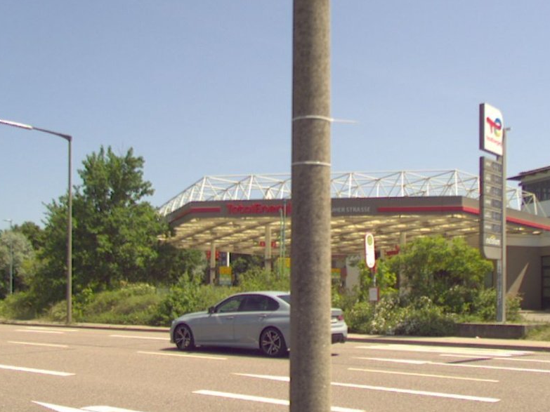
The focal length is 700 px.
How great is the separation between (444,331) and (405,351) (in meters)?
4.78

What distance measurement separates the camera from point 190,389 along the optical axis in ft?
33.4

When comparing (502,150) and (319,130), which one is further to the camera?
(502,150)

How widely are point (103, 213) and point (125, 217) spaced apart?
1306mm

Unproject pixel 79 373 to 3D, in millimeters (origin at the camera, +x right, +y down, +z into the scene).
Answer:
(-3601, 2989, 12562)

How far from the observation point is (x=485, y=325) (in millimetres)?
21018

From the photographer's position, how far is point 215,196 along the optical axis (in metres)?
37.9

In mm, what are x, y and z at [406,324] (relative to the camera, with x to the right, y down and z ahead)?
(4220, 3731, 22462)

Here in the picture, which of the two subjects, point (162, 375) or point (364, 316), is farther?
point (364, 316)

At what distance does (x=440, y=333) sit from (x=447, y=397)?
12.8 metres

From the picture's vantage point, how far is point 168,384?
10754 millimetres

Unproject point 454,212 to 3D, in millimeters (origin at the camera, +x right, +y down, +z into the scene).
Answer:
(8434, 331, 33560)

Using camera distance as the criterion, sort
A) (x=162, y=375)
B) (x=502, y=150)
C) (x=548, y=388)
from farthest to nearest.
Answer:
(x=502, y=150) > (x=162, y=375) > (x=548, y=388)

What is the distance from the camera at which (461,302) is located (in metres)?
23.9

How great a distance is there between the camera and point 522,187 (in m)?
75.5

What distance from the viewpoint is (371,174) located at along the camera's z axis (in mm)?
36310

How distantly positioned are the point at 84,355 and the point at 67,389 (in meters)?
6.47

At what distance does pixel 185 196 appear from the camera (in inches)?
1683

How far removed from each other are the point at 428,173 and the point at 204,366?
24426 mm

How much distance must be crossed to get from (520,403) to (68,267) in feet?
104

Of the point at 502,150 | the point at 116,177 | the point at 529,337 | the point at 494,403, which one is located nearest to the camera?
the point at 494,403

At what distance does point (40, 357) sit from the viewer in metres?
15.9

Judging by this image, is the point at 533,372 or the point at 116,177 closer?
the point at 533,372
